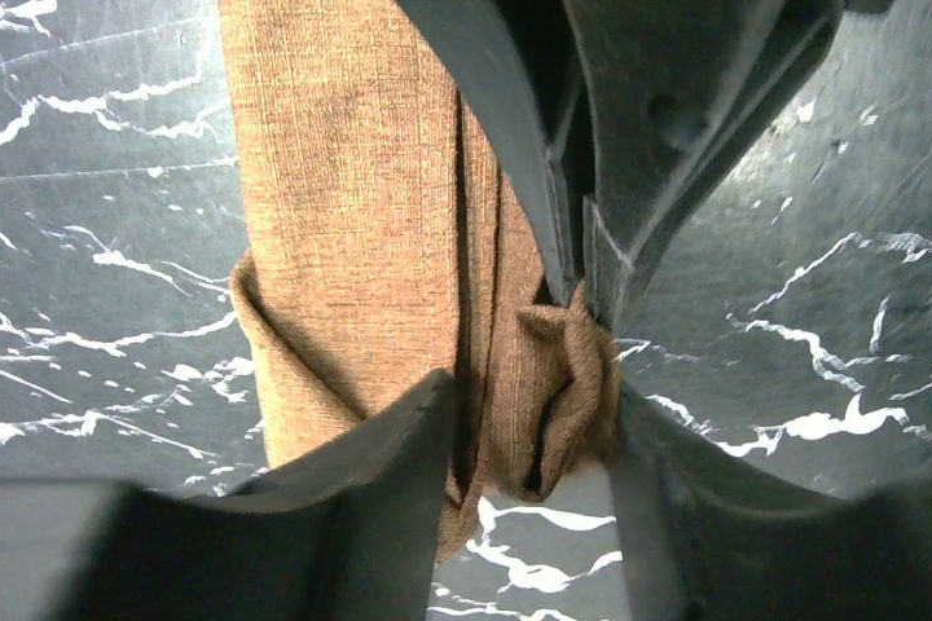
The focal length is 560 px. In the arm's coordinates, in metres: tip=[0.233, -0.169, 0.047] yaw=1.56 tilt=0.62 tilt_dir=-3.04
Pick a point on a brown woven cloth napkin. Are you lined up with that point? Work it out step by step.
Brown woven cloth napkin: pixel (386, 285)
Going straight down, the gripper lands at: (525, 382)
Gap right in the image ≈ -0.042 m
Gap up in the image ≈ 0.022 m
Image right, in the arm's axes = (cos(yaw), sin(yaw)) = (cos(1.56), sin(1.56)) = (0.011, 1.000)
Image up, in the arm's axes = (-sin(yaw), cos(yaw)) = (-1.000, 0.011)
Move = gap right * image right + gap up * image up = -0.042 * (0.011, 1.000) + 0.022 * (-1.000, 0.011) = (-0.022, -0.042) m
Goal = tip + move = (0.233, -0.169) + (-0.022, -0.042) = (0.211, -0.211) m
Distance to move = sqrt((-0.022)^2 + (-0.042)^2) = 0.047 m
Lined up (within 0.02 m)? 0.047 >= 0.02, so no
